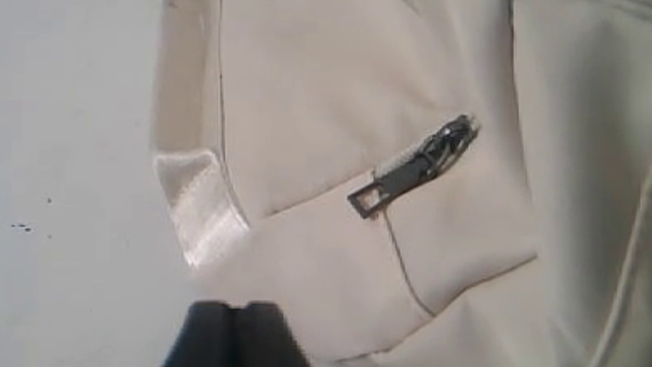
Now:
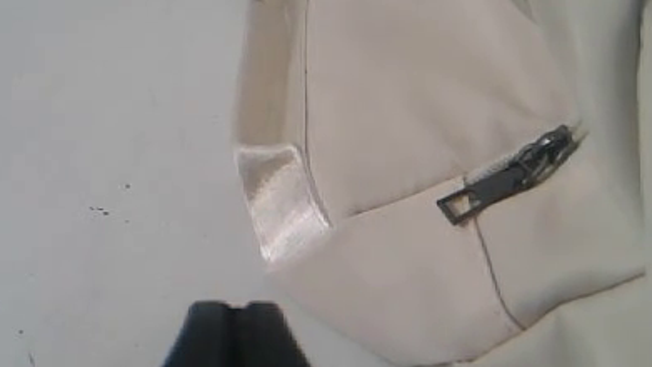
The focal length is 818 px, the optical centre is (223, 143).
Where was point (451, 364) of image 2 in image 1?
[369, 355]
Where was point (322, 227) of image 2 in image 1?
[242, 229]
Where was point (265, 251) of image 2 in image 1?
[189, 256]
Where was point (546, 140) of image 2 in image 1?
[446, 131]
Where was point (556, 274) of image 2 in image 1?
[460, 260]
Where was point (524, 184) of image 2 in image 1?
[429, 174]
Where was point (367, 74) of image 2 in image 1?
[279, 75]
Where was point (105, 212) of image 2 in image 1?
[27, 228]
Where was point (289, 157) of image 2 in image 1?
[207, 162]
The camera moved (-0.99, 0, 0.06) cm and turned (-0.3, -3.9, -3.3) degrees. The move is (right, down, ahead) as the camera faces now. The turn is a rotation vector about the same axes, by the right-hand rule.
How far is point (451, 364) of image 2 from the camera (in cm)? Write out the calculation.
Same point in image 1: (369, 355)
Lens distortion: small
Corrected for the turn = (369, 355) rotated by (0.3, 3.9, 3.3) degrees = (414, 363)
Disparity in x = 414 - 451 = -37 px
Pixels from centre = 414 - 223 = 191 px
Depth = (focal length × move right - pixels from centre × move ahead) / disparity = (818 × (-0.99) - 191 × 0.06) / (-37) = (-809.82 - 11.46) / (-37) = -821.28 / (-37) = 22.2 cm
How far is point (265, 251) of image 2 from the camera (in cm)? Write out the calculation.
Same point in image 1: (189, 256)
Lens distortion: small
Corrected for the turn = (189, 256) rotated by (0.3, 3.9, 3.3) degrees = (238, 251)
Disparity in x = 238 - 265 = -27 px
Pixels from centre = 238 - 223 = 15 px
Depth = (focal length × move right - pixels from centre × move ahead) / disparity = (818 × (-0.99) - 15 × 0.06) / (-27) = (-809.82 - 0.9) / (-27) = -810.72 / (-27) = 30.0 cm
